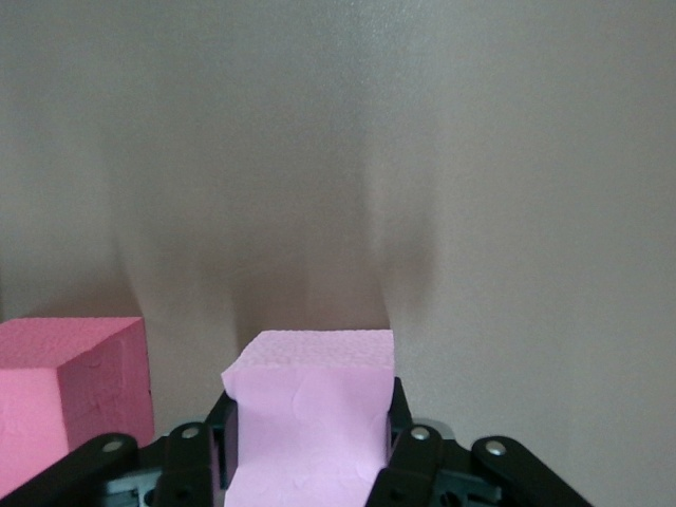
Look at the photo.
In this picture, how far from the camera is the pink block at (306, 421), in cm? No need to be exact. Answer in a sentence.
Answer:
Measured from the camera, the pink block at (306, 421) is 13 centimeters away.
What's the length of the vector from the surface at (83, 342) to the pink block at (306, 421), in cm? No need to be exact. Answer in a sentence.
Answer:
The real-world distance between the surface at (83, 342) and the pink block at (306, 421) is approximately 9 centimeters.
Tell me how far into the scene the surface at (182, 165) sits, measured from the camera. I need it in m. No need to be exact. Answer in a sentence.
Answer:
Seen from the camera, the surface at (182, 165) lies at a depth of 0.18 meters.
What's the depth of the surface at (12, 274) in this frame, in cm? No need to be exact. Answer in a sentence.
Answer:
The distance from the camera to the surface at (12, 274) is 18 centimeters.
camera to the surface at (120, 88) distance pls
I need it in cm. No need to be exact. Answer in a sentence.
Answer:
The range from the camera to the surface at (120, 88) is 17 centimeters.
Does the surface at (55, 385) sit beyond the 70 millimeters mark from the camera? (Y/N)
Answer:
Y.
